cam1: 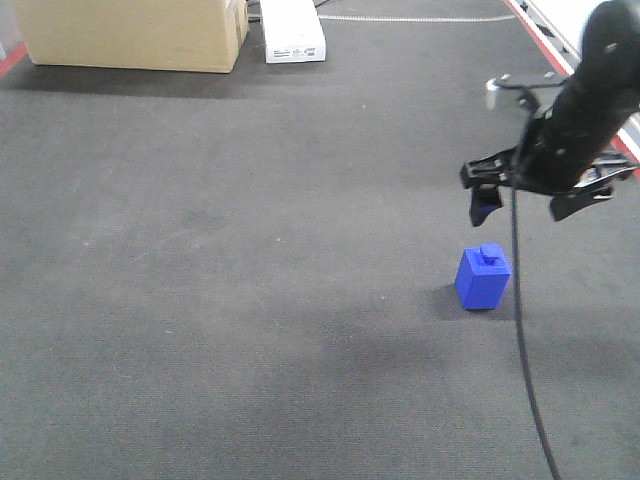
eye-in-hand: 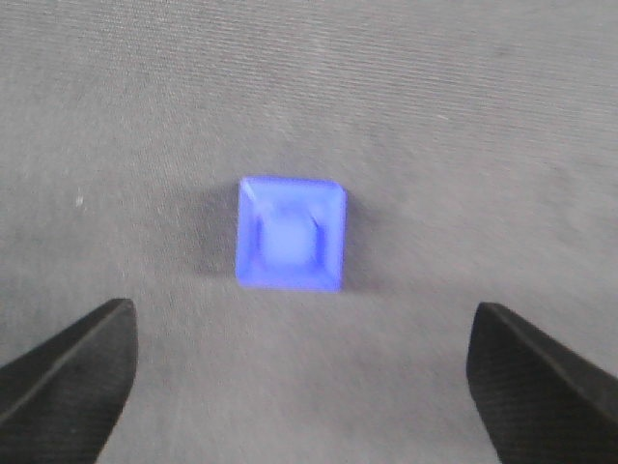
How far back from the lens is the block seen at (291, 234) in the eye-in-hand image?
18.5 cm
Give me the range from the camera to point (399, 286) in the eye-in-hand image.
27.4 cm
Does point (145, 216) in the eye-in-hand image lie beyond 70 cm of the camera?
Nope
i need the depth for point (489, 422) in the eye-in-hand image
10.8 cm
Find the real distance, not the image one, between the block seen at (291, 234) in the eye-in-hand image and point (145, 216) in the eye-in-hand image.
12.3 cm
